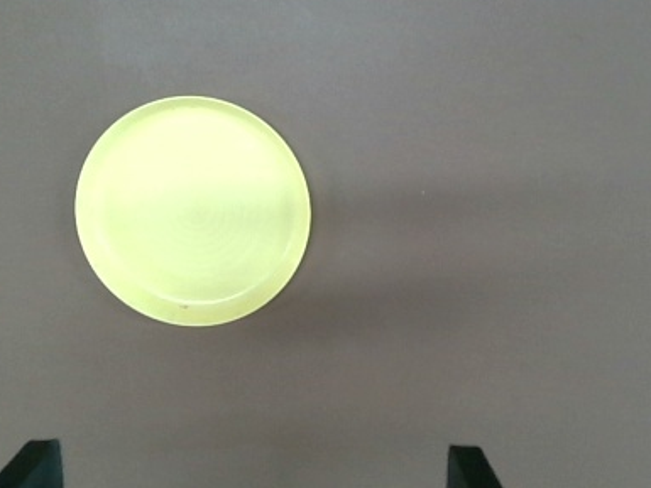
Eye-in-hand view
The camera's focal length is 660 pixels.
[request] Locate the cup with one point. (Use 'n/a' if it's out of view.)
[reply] n/a
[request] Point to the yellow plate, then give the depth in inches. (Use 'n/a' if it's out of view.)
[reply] 193,211, 20.7 inches
